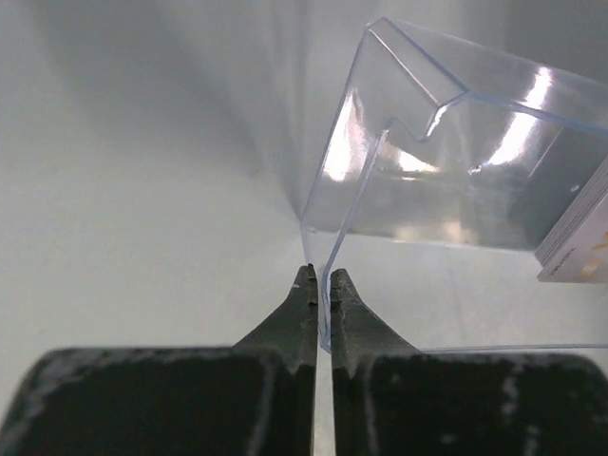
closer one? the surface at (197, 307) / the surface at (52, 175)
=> Going with the surface at (52, 175).
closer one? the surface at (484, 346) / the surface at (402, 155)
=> Going with the surface at (402, 155).
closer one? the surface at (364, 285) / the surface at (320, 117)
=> Going with the surface at (320, 117).
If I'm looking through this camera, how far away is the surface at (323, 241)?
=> It's 18.4 cm away.
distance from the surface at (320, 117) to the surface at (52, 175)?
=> ~10.1 cm
